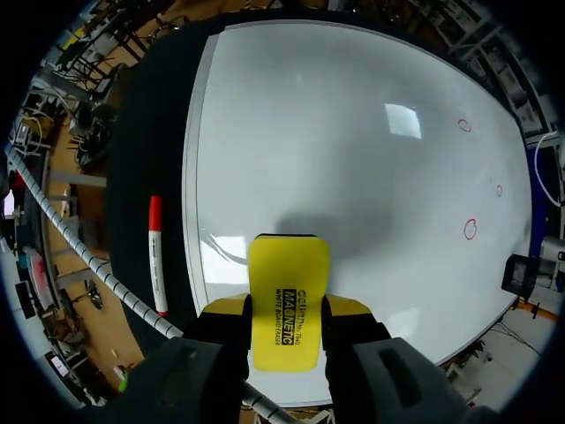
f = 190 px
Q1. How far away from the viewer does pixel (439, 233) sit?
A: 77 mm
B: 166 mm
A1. B: 166 mm

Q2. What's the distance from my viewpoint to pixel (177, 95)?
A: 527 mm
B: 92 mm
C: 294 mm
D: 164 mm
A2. D: 164 mm

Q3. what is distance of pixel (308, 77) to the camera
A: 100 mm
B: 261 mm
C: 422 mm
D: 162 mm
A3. D: 162 mm

